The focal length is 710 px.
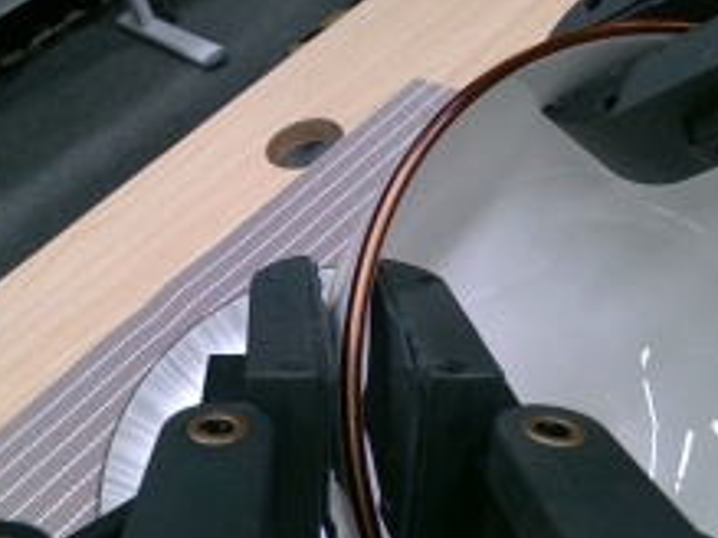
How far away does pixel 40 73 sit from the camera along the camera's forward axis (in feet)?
6.646

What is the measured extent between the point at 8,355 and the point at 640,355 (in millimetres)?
339

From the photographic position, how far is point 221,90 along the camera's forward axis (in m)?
1.753

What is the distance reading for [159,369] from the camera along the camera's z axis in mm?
303

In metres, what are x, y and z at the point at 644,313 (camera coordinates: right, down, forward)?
(0.052, 0.008, 0.138)

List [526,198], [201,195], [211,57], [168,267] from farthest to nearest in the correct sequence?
[211,57] > [201,195] > [168,267] > [526,198]

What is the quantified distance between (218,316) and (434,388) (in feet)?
0.859

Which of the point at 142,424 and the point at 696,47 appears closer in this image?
the point at 696,47

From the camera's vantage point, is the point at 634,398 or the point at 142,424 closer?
the point at 634,398

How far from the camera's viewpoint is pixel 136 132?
1700 millimetres

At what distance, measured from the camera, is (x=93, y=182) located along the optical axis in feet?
5.224

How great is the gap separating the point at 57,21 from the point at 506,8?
2011mm

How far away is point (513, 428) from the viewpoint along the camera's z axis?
0.213 feet

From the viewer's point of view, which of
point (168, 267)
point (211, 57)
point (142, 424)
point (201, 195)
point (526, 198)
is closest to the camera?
point (526, 198)

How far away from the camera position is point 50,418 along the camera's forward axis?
1.098 feet

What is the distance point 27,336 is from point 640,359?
33.7cm

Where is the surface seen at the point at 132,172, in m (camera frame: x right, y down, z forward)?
(-0.519, -0.222, 1.589)

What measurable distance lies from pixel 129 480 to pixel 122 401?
0.215 feet

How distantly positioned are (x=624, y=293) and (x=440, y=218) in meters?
0.043

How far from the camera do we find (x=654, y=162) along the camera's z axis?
10.8 centimetres

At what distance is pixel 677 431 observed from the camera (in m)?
0.136

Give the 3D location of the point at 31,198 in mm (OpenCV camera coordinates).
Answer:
(-767, -166, 1593)
